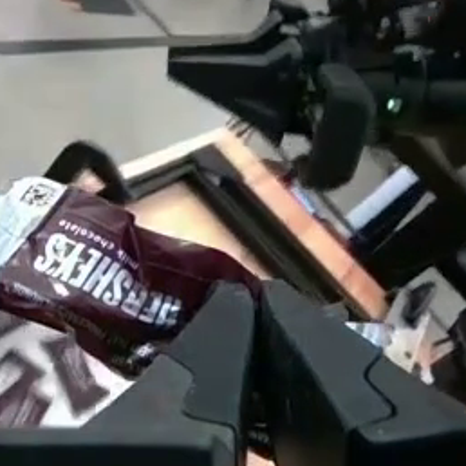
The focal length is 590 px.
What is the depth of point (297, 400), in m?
0.08
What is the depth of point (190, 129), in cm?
263.6
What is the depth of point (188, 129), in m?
2.62
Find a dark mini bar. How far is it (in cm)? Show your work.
Pixel: (85, 268)
Edge pixels: (74, 337), (133, 215)
Apparent span = √((133 - 74)² + (337 - 215)²) = 136 px
Real span ≈ 2.6 cm
Distance from the camera = focal length × real span / apparent span = 590 × 2.6 / 136 = 11.3 cm
